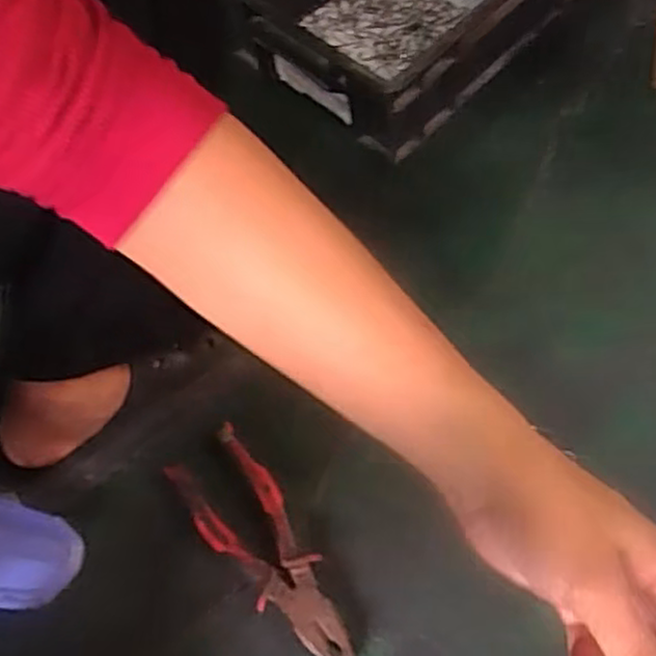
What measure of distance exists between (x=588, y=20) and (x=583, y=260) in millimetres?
329

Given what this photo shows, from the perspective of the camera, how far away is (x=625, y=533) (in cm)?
27.7

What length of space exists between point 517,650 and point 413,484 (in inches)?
5.32

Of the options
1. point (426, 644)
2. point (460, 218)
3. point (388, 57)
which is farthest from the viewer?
point (388, 57)

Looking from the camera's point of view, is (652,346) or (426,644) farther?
(652,346)

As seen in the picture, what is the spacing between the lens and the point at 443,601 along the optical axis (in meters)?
0.550

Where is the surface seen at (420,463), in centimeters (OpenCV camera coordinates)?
(4.0, 5.4, 30.1)

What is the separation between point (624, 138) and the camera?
0.696 meters

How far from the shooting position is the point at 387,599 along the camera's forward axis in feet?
1.822

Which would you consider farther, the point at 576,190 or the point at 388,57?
the point at 388,57

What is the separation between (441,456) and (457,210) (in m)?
0.421

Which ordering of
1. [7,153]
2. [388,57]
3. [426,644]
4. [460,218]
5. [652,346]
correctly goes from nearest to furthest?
[7,153], [426,644], [652,346], [460,218], [388,57]

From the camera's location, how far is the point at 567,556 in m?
0.272

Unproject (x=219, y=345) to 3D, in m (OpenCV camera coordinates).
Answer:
(-0.082, 0.010, 0.598)

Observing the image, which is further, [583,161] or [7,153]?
[583,161]

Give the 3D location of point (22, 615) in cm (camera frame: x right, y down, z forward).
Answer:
(-20.6, 19.4, 57.1)

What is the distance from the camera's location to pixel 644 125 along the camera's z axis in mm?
700

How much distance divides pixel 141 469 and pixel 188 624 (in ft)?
0.387

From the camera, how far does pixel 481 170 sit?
691mm

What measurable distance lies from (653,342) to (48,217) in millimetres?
485

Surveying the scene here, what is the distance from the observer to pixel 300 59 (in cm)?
64.7

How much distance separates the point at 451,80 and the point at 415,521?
16.27 inches

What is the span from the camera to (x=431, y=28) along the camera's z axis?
77.2 centimetres
